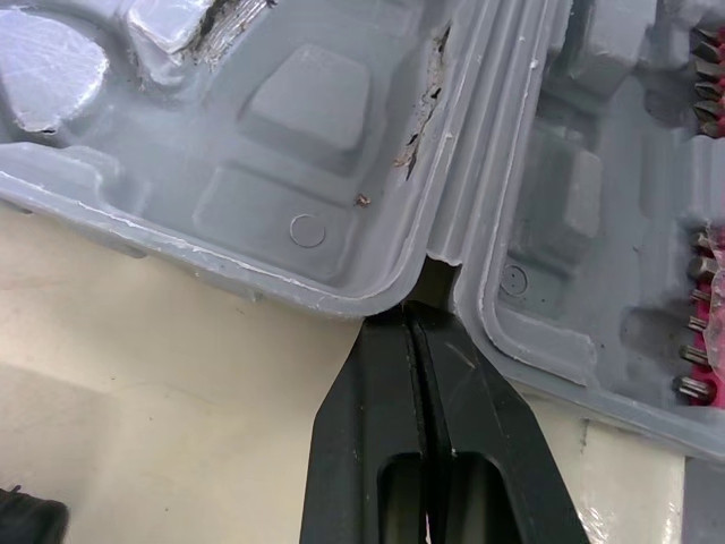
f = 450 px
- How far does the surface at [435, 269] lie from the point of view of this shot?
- 3.5 inches.
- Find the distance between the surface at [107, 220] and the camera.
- 3.2 inches.
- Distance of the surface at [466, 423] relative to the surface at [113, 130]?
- 3.7 inches.
